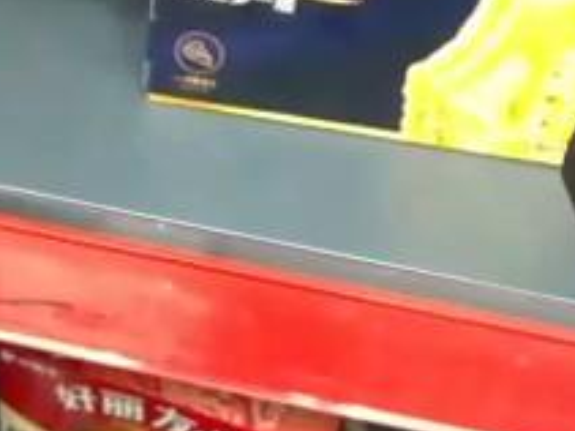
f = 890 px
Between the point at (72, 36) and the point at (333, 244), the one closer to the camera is the point at (333, 244).
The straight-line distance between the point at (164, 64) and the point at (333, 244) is 0.094 m.
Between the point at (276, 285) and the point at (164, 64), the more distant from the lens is the point at (164, 64).
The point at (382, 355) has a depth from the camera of 0.278 m.
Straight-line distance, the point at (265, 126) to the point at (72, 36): 0.089 m.
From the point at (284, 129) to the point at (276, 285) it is 0.076 m.
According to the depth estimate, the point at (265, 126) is 0.324 m from the camera.
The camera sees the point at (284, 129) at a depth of 0.326 m.
